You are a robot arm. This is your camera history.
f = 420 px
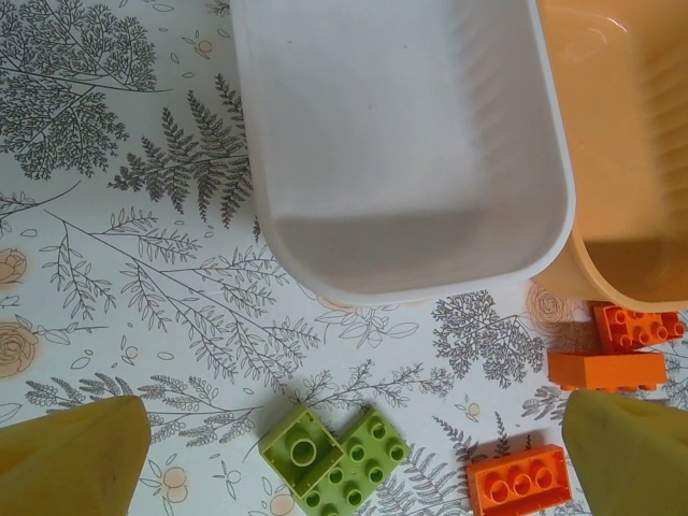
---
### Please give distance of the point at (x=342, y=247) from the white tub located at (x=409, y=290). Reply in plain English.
Taking depth into account, the point at (x=342, y=247) and the white tub located at (x=409, y=290) are 0.070 meters apart.

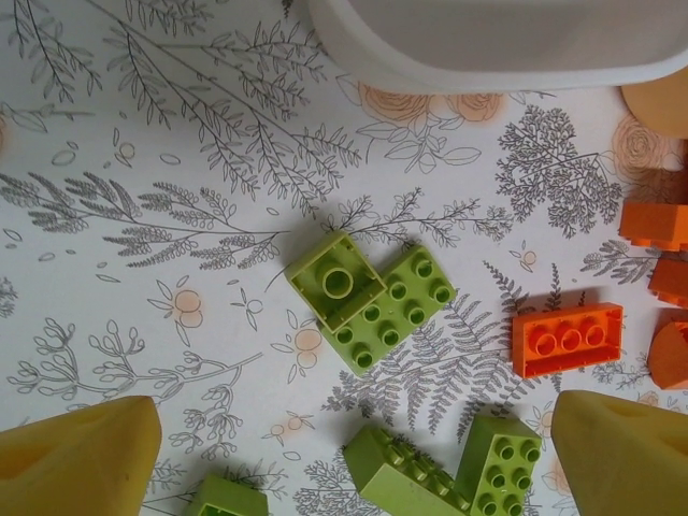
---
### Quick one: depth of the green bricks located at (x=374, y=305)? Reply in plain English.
From where the picture was taken, the green bricks located at (x=374, y=305) are about 0.191 meters away.

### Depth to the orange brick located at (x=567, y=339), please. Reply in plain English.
The distance between the lens and the orange brick located at (x=567, y=339) is 0.231 meters.

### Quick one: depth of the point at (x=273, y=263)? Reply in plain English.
The camera's distance to the point at (x=273, y=263) comes out to 0.192 meters.

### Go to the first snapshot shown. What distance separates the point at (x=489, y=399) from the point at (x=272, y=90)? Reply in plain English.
Measured point to point, the point at (x=489, y=399) and the point at (x=272, y=90) are 0.234 meters apart.

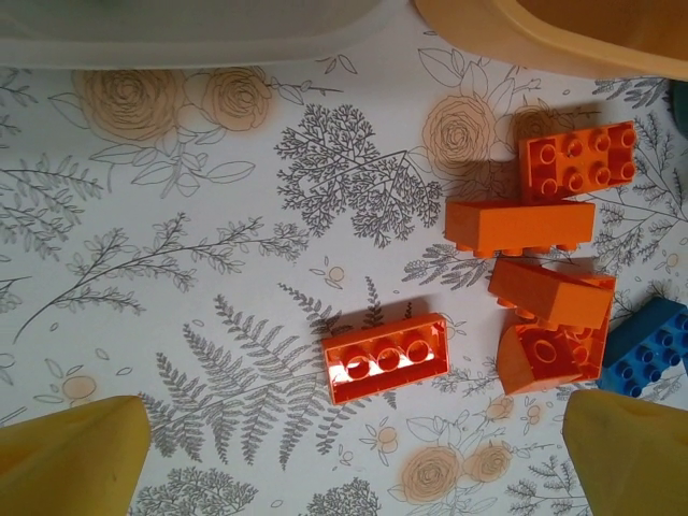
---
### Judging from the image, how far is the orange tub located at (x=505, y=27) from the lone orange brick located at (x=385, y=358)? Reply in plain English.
The Euclidean distance from the orange tub located at (x=505, y=27) to the lone orange brick located at (x=385, y=358) measures 0.153 meters.

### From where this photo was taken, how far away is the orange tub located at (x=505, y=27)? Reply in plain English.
In camera coordinates, the orange tub located at (x=505, y=27) has a depth of 0.138 meters.

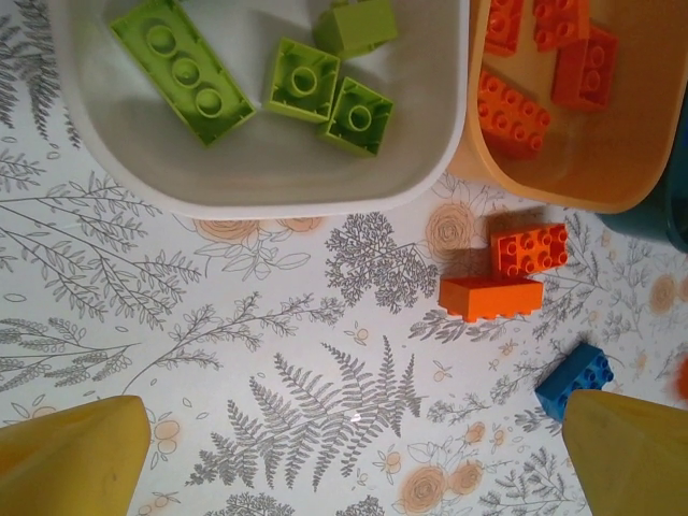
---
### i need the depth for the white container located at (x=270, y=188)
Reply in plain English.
In this image, the depth of the white container located at (x=270, y=188) is roughly 0.224 meters.

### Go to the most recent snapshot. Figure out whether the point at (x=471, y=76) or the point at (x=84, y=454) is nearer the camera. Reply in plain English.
Comparing the point at (x=84, y=454) with the point at (x=471, y=76), the nearer to the camera is the point at (x=84, y=454).

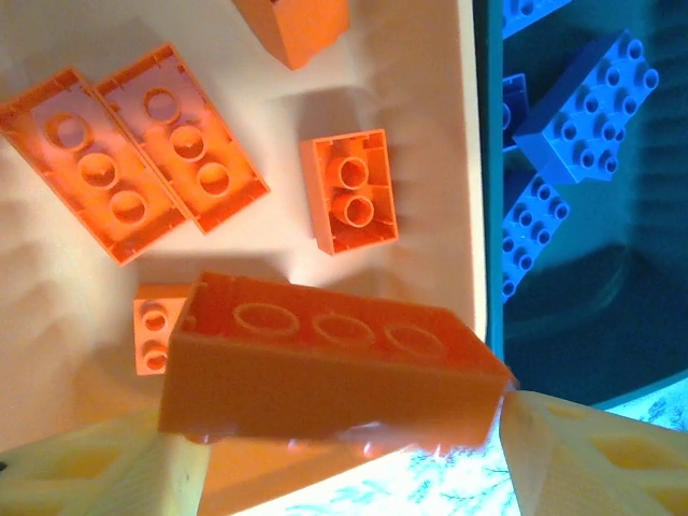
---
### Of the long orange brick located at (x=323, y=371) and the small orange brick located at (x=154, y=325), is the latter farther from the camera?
Yes

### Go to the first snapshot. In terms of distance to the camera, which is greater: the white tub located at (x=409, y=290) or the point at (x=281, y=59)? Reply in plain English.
Ranking the white tub located at (x=409, y=290) and the point at (x=281, y=59) by depth, the farther comes out as the point at (x=281, y=59).

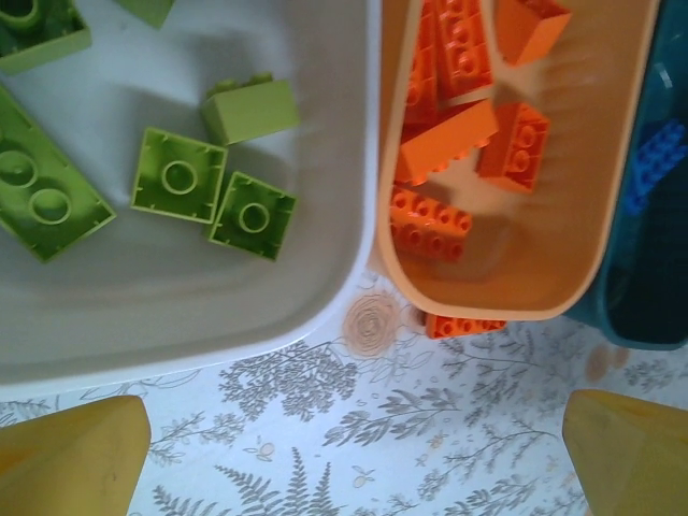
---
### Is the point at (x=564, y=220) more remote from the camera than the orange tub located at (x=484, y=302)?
Yes

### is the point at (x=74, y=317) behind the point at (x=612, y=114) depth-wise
No

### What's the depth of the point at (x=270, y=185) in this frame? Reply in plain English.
The z-distance from the camera to the point at (x=270, y=185) is 0.204 meters.

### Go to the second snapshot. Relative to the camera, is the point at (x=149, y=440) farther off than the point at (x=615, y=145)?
No

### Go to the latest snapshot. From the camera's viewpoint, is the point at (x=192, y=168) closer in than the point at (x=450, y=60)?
Yes

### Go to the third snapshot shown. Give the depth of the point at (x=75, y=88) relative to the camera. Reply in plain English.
The z-distance from the camera to the point at (x=75, y=88) is 0.160 meters.

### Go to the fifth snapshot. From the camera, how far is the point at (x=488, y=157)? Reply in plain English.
The estimated depth of the point at (x=488, y=157) from the camera is 0.144 meters.

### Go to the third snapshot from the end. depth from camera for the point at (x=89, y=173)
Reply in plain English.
The distance from the camera to the point at (x=89, y=173) is 0.198 meters.

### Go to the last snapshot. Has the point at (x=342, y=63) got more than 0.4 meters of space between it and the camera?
No

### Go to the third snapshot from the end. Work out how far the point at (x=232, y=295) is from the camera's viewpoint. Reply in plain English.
Relative to the camera, the point at (x=232, y=295) sits at a depth of 0.234 meters.

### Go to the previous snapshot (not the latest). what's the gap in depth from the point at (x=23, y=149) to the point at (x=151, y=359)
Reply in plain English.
The depth gap between the point at (x=23, y=149) and the farther point at (x=151, y=359) is 0.023 meters.

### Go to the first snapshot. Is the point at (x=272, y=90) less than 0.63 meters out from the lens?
Yes

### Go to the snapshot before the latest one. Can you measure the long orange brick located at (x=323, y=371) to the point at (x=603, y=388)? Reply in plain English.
The estimated distance from the point at (x=603, y=388) to the long orange brick located at (x=323, y=371) is 0.190 meters.

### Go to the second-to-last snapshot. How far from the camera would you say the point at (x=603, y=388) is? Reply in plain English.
The point at (x=603, y=388) lies at roughly 0.202 meters from the camera.

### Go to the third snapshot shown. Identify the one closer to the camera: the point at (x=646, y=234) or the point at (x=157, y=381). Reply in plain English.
Of the point at (x=646, y=234) and the point at (x=157, y=381), the one in front from the camera's view is the point at (x=157, y=381).

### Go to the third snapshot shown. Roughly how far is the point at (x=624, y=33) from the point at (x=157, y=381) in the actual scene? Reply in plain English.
The point at (x=157, y=381) lies at a distance from the point at (x=624, y=33) of about 0.290 meters.

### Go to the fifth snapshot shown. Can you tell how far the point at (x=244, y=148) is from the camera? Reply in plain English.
The distance from the camera to the point at (x=244, y=148) is 0.176 meters.

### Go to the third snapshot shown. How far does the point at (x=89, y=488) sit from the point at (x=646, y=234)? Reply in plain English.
The distance separating the point at (x=646, y=234) and the point at (x=89, y=488) is roughly 0.296 meters.

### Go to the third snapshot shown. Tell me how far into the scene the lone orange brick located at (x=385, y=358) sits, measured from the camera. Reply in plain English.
Along the camera's viewing axis, the lone orange brick located at (x=385, y=358) is 0.215 meters out.

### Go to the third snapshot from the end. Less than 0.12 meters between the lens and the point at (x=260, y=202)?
No

